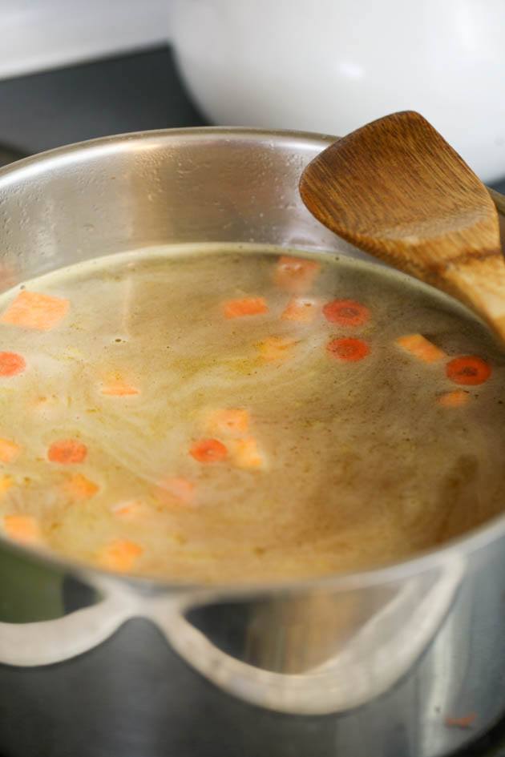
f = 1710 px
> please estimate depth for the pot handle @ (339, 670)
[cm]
54.5 centimeters.
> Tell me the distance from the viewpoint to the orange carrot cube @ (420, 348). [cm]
Around 73.6 centimeters.
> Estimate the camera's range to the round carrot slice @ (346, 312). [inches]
About 29.8 inches.
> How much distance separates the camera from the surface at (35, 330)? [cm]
74.4 centimeters, roughly.
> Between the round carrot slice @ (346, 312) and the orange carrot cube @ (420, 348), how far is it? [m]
Best guess: 0.041 meters.
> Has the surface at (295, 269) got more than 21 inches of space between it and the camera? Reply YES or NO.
YES
